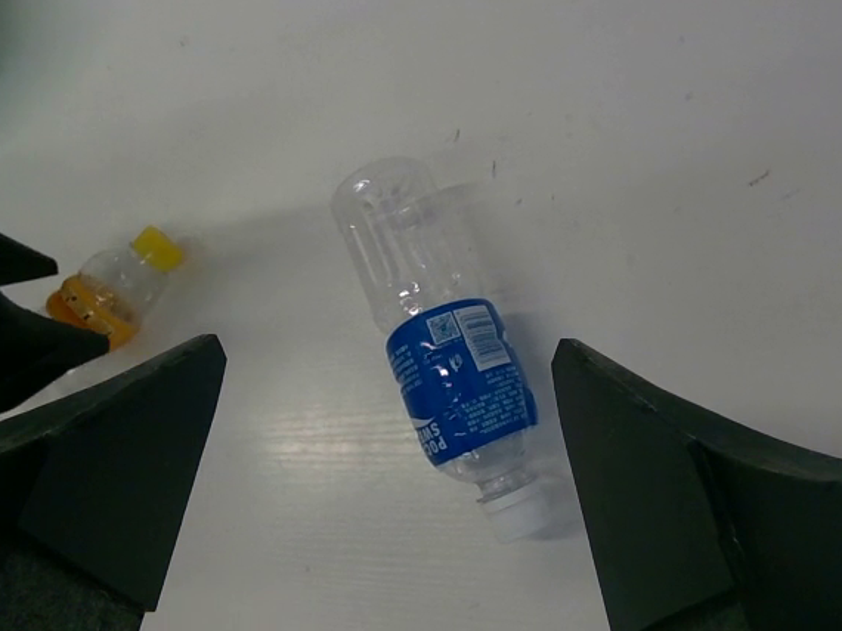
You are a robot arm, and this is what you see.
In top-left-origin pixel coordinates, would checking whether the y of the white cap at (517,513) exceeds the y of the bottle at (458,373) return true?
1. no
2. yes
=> 2
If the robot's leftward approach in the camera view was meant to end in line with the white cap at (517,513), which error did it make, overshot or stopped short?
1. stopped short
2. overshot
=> 2
